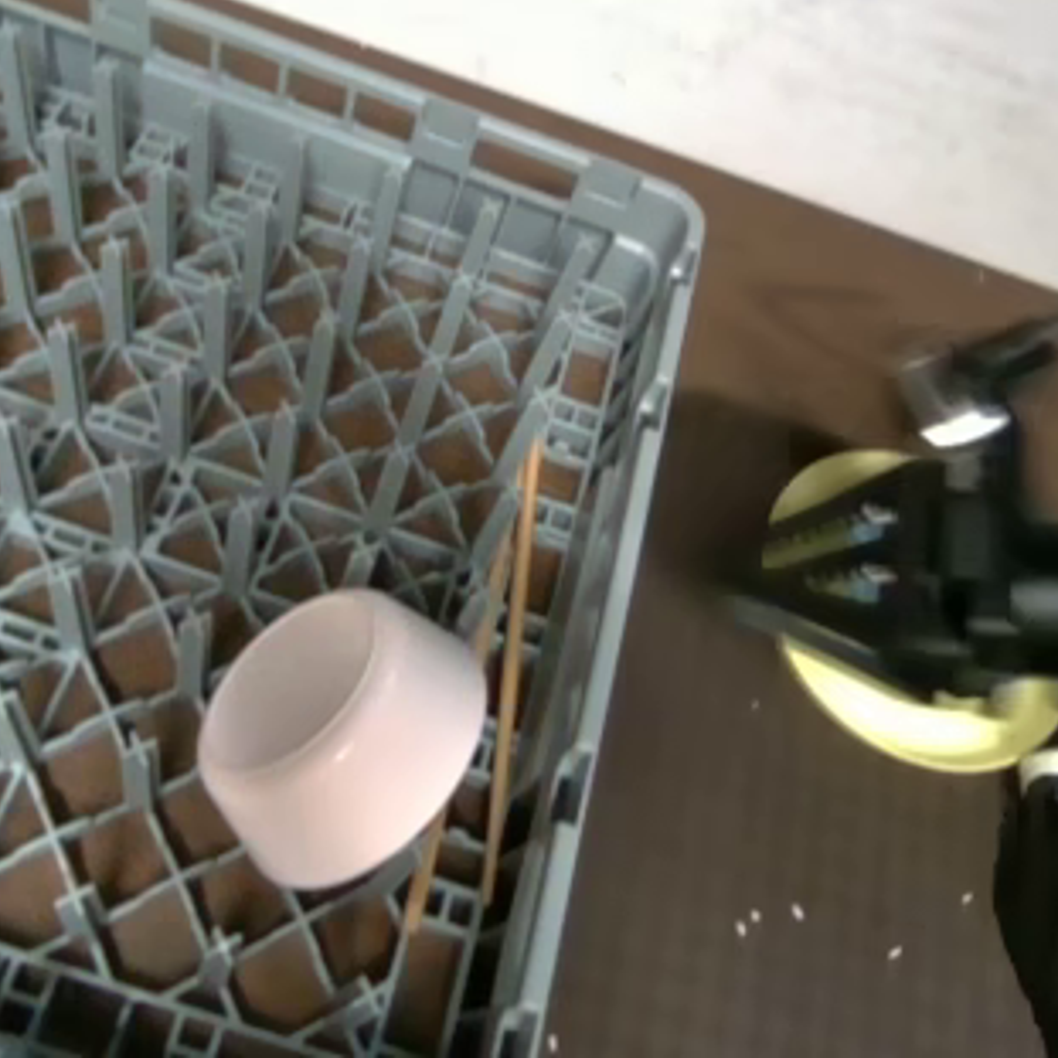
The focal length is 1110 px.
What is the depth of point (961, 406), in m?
0.408
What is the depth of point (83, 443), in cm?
54.9
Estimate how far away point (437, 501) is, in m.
0.569
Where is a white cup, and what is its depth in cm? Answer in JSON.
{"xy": [345, 719], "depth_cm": 39.5}
